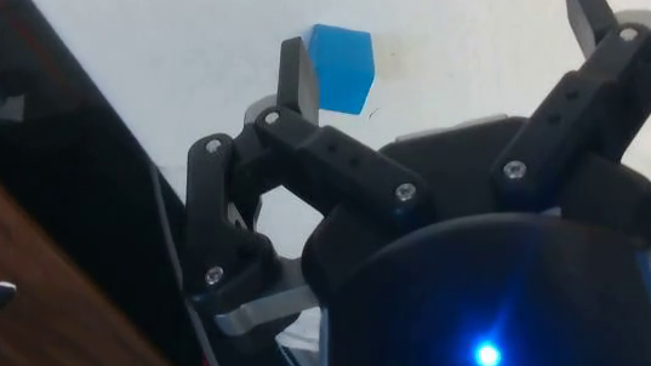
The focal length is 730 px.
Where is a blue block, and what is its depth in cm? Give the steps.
Location: (340, 52)
Opposite edges: (341, 28), (341, 112)
Span in the image = 112 - 28 = 84 px
True span ≈ 6.9 cm
Depth = focal length × true span / span in the image = 730 × 6.9 / 84 = 60.0 cm
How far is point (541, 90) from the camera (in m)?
0.668
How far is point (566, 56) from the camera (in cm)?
63.9
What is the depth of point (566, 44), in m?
0.628
